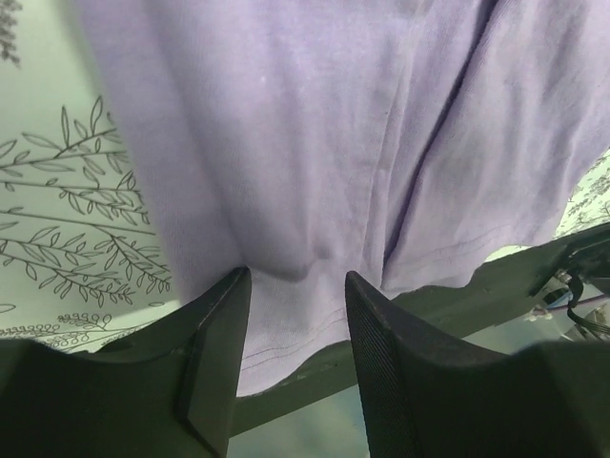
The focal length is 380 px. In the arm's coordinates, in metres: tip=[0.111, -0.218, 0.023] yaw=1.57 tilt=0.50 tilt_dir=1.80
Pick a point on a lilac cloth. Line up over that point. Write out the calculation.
Lilac cloth: at (393, 140)
Where the gripper would land: (293, 276)
Offset right in the image ≈ 0.044 m
Offset up in the image ≈ 0.047 m
Image right, in the arm's axes = (cos(yaw), sin(yaw)) = (cos(1.57), sin(1.57)) = (0.001, 1.000)
Image up, in the arm's axes = (-sin(yaw), cos(yaw)) = (-1.000, 0.001)
Move = offset right × image right + offset up × image up = 0.044 × (0.001, 1.000) + 0.047 × (-1.000, 0.001) = (-0.047, 0.044) m
New position = tip + move = (0.111, -0.218) + (-0.047, 0.044) = (0.064, -0.174) m
Distance to move = √((-0.047)² + 0.044²) = 0.064 m
Lined up before moving (within 0.02 m)? 0.064 ≥ 0.02, so no
